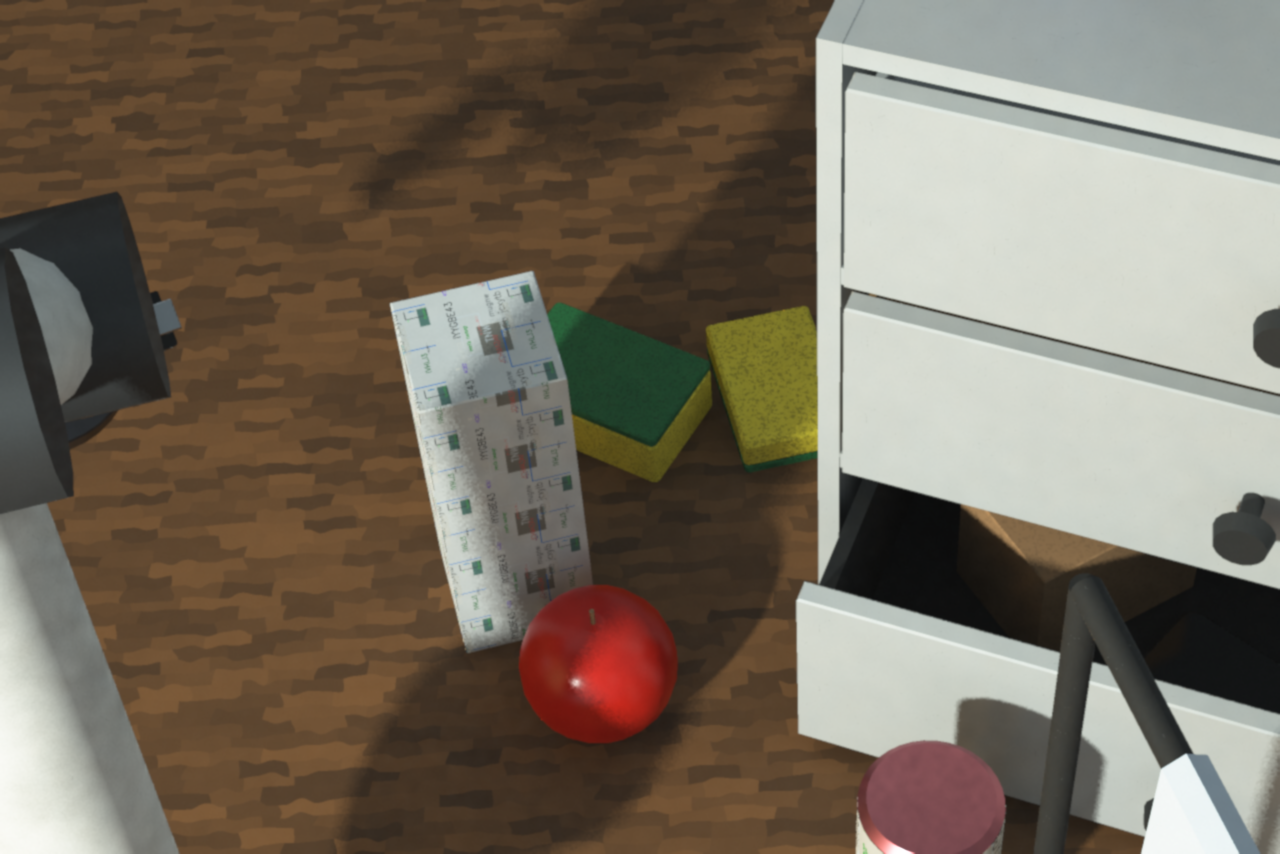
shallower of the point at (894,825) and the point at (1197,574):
The point at (894,825)
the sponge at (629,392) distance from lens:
137.7 centimeters
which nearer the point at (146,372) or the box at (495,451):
The point at (146,372)
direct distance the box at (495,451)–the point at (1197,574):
38.5 centimeters
